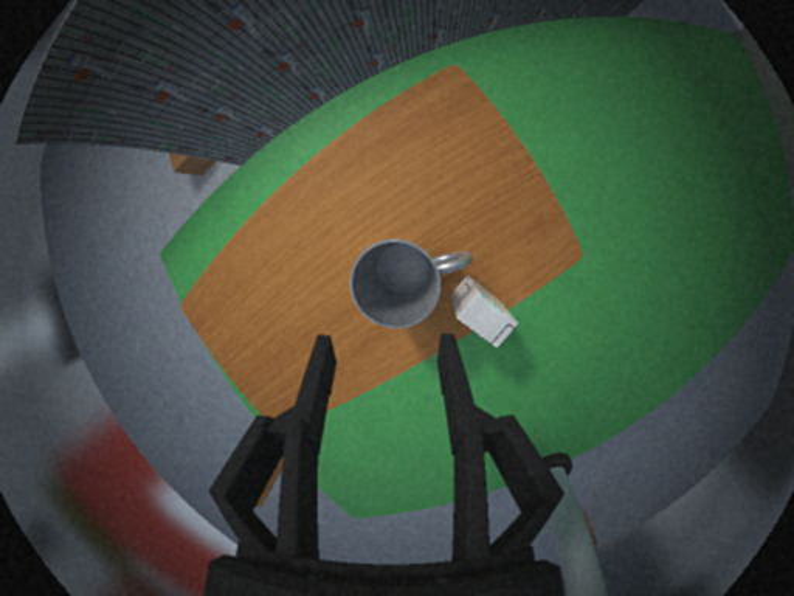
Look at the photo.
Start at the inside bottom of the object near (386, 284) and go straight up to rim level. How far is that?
about 0.087 metres

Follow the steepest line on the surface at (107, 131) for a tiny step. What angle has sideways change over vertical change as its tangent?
about 0 degrees

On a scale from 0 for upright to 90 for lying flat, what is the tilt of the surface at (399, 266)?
about 90 degrees

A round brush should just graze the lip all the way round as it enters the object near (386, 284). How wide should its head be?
about 0.075 metres

